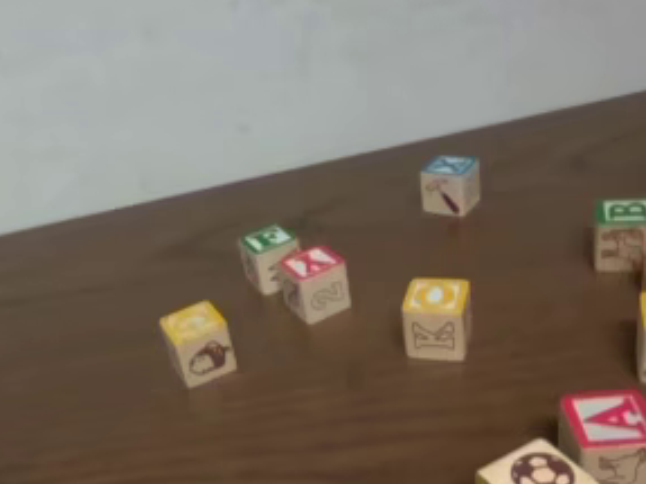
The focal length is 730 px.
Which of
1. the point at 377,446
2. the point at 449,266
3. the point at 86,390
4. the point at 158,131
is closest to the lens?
the point at 377,446

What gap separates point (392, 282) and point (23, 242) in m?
0.323

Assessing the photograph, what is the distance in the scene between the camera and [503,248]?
464mm

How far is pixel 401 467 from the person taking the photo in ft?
1.048

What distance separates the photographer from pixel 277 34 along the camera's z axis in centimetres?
57.3

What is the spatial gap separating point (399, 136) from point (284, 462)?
0.362 m

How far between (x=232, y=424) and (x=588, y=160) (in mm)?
336

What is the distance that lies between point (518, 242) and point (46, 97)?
1.198ft

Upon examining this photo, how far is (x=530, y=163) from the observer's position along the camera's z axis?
0.564 m

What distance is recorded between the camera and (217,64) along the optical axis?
573 millimetres

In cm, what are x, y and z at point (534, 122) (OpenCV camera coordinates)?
(16.9, -9.6, 63.0)

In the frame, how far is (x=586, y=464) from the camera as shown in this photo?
0.281m

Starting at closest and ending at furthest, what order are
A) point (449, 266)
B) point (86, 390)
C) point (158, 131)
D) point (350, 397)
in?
point (350, 397)
point (86, 390)
point (449, 266)
point (158, 131)

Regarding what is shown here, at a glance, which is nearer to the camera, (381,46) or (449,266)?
(449,266)

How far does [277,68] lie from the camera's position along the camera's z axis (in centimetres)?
58.4

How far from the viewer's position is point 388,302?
43.1 centimetres

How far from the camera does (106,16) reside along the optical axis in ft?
1.776

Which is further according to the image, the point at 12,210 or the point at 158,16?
the point at 12,210

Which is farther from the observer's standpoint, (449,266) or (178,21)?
(178,21)

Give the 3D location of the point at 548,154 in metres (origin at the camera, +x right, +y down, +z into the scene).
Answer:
(0.163, -0.064, 0.570)

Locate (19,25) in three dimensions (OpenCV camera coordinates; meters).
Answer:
(-0.227, -0.162, 0.531)

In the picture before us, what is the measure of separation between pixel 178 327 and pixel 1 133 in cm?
28.7

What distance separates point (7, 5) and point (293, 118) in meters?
0.234
